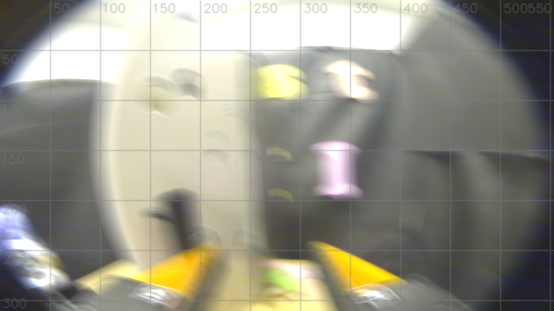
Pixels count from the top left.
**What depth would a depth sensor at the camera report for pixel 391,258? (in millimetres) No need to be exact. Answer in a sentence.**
Pixel 391,258 is at a depth of 919 millimetres.

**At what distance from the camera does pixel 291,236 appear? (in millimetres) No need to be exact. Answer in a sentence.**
Pixel 291,236 lies at roughly 1052 millimetres from the camera.

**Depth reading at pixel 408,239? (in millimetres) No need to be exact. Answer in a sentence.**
By my estimate, pixel 408,239 is 882 millimetres from the camera.

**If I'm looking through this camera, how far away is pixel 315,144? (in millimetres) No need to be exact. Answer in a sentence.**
The estimated depth of pixel 315,144 from the camera is 1052 millimetres.

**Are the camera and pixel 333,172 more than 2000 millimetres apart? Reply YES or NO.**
NO

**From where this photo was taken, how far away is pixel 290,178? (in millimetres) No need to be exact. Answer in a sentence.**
From where the picture was taken, pixel 290,178 is about 1068 millimetres away.

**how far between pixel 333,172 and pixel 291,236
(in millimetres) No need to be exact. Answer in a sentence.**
A straight line from pixel 333,172 to pixel 291,236 would be 504 millimetres long.

